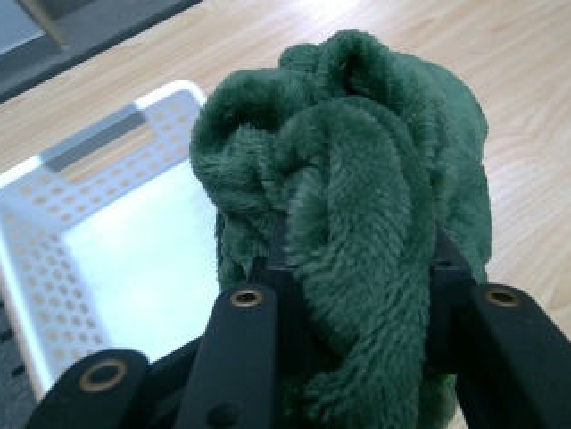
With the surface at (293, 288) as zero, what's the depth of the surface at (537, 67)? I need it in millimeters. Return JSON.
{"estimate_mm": 289}
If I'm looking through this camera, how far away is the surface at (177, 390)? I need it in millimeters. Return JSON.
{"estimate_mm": 69}
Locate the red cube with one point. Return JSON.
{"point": null}
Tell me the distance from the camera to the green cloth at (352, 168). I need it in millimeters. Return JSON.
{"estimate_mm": 74}
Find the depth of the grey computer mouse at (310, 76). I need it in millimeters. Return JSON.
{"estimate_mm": null}
